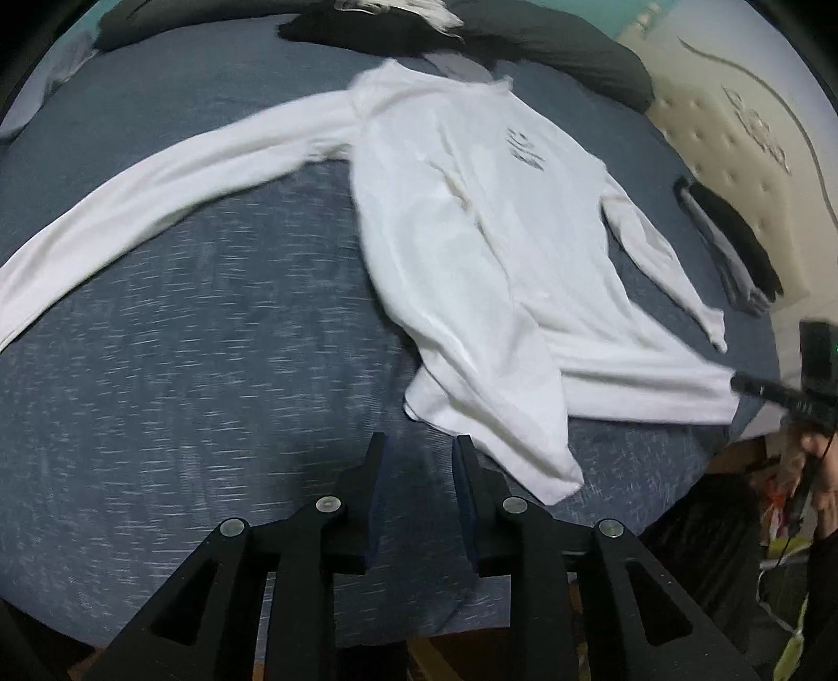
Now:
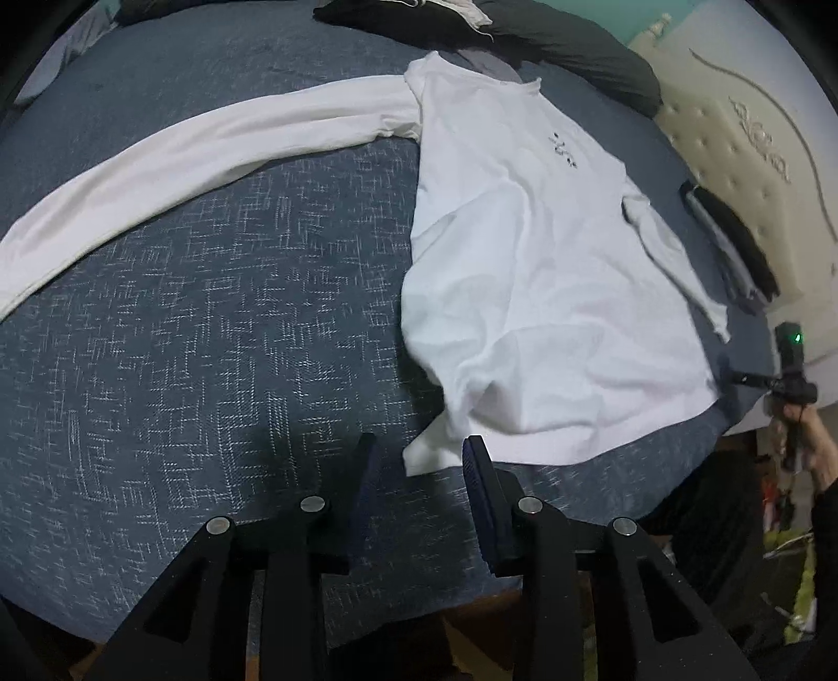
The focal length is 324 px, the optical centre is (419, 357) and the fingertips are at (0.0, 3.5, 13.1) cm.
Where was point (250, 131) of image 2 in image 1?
[182, 175]
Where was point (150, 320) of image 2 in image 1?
[97, 371]
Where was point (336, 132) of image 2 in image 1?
[263, 165]
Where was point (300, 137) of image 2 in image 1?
[227, 176]
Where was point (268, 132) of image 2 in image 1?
[199, 174]
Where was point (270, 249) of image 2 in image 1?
[191, 299]
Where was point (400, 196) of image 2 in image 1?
[325, 227]
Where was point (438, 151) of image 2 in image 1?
[374, 169]
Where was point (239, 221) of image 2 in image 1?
[167, 272]
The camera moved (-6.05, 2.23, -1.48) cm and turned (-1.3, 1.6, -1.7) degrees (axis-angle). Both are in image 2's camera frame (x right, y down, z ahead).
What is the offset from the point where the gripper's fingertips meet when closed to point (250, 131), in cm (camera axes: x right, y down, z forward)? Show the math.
Same point in image 1: (182, 175)
Lens distortion: too large to triangulate
Depth by eye ≈ 19.1 cm
Right of the camera ≈ -14.0 cm
Down from the camera ≈ -18.7 cm
From the fingertips = (right, down, depth) - fingertips = (-14.0, -18.7, 19.1) - (0.0, 3.5, 13.1) = (-14.0, -22.2, 6.0) cm
Between the fingers? no
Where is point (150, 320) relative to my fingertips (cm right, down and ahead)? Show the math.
Same point in image 1: (97, 371)
Lens distortion: too large to triangulate
Depth by eye ≈ 14.3 cm
Right of the camera ≈ -16.2 cm
Down from the camera ≈ -2.2 cm
From the fingertips = (right, down, depth) - fingertips = (-16.2, -2.2, 14.3) - (0.0, 3.5, 13.1) = (-16.2, -5.7, 1.2) cm
Between the fingers? no
